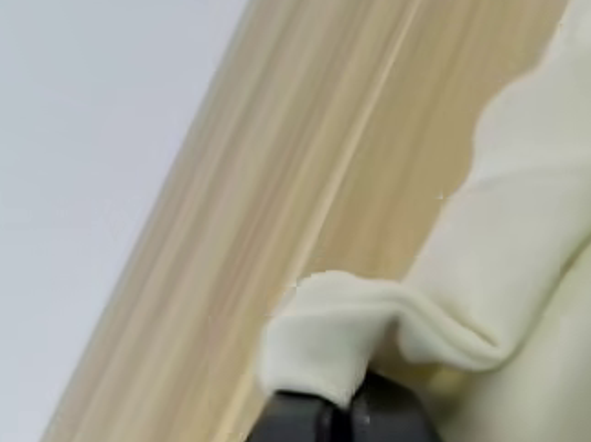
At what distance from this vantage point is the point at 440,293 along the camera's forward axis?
0.090 m

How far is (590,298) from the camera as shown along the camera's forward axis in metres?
0.090

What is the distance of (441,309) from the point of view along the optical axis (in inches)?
3.39

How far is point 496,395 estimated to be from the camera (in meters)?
0.088

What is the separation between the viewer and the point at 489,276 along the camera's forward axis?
92 millimetres

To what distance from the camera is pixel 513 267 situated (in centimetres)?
9.3

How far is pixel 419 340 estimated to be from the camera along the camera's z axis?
81 mm

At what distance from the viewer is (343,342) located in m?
0.079
